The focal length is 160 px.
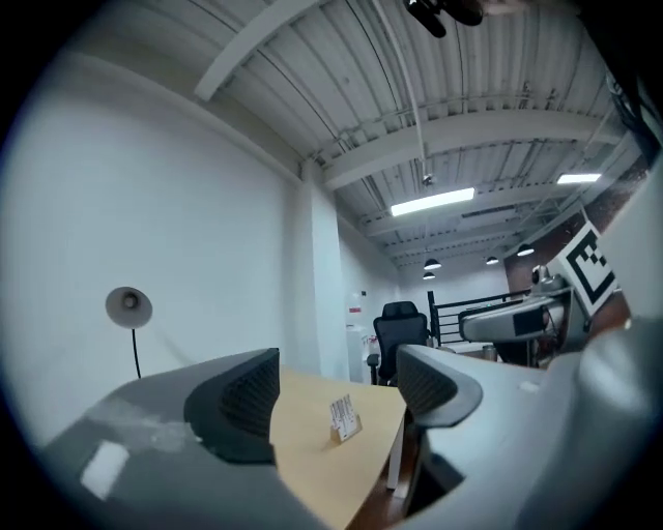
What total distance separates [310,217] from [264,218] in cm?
44.0

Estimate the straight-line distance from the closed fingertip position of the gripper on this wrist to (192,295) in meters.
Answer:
1.032

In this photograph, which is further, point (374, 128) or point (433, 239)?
point (433, 239)

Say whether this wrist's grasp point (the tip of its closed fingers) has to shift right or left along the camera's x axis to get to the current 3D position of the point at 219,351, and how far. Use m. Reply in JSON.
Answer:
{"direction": "left", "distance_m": 0.730}

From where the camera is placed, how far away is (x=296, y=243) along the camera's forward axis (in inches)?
59.86

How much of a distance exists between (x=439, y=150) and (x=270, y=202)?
1812 mm

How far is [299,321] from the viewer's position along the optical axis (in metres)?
1.354

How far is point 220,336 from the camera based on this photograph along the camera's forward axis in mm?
809

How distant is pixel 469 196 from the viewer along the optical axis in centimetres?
154.9

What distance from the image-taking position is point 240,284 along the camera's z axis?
39.52 inches

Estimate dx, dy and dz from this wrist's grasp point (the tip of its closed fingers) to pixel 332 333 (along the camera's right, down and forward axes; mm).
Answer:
(-45, 540, 1313)

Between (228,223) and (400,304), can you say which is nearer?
(228,223)

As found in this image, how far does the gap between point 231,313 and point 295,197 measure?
4.492ft

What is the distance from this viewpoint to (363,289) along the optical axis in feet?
9.674

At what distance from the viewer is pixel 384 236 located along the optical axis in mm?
4165

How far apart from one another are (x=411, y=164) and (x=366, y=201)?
1.016 meters

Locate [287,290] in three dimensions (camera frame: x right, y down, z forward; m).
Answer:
(-0.438, 0.175, 1.381)

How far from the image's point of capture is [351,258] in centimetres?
272.3

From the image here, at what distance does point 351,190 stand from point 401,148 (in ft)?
3.872

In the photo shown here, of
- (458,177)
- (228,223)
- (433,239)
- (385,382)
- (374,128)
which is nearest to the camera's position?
(228,223)

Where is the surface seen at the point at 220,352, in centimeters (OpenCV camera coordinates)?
(-71.8, 50.6, 78.1)

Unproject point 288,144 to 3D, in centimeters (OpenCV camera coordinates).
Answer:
(-54.7, -146.9, 148.4)

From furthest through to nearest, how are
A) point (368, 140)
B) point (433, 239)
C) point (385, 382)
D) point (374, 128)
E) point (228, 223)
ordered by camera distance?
1. point (433, 239)
2. point (368, 140)
3. point (374, 128)
4. point (385, 382)
5. point (228, 223)

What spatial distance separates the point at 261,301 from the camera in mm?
1130

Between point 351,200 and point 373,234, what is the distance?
0.982 metres

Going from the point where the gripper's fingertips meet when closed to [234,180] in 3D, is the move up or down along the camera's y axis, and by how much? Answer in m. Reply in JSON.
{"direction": "up", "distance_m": 0.776}

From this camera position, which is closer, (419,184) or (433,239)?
(419,184)
